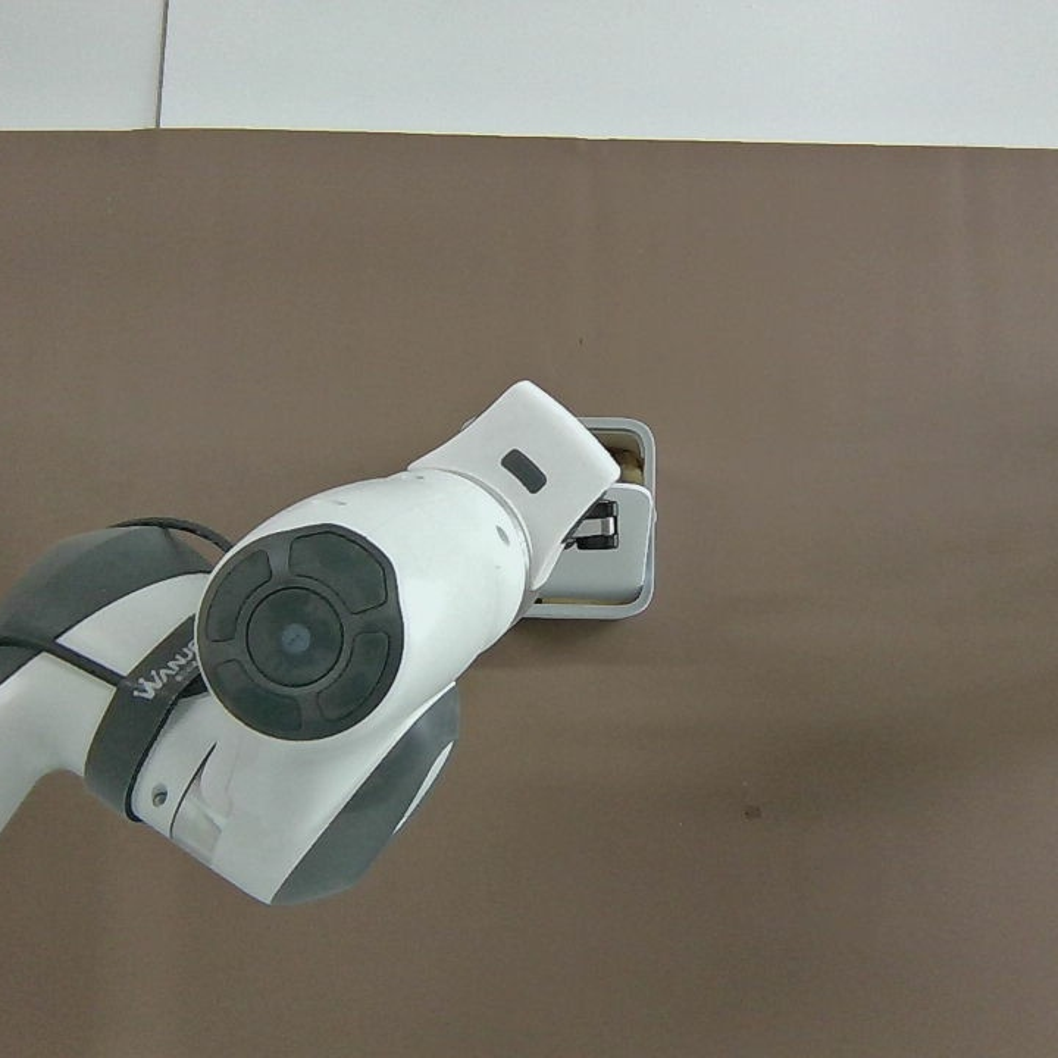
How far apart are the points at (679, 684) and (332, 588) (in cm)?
56.8
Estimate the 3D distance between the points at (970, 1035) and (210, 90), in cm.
105.9
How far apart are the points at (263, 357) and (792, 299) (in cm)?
47.7
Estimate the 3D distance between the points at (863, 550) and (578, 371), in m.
0.30
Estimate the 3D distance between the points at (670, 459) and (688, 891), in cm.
36.8
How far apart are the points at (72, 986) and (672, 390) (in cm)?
70.2
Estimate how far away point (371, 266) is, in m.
0.92
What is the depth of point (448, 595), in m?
0.36
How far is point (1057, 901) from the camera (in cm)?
84.4
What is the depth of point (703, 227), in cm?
92.5
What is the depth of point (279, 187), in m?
0.93
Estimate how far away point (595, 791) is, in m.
0.85
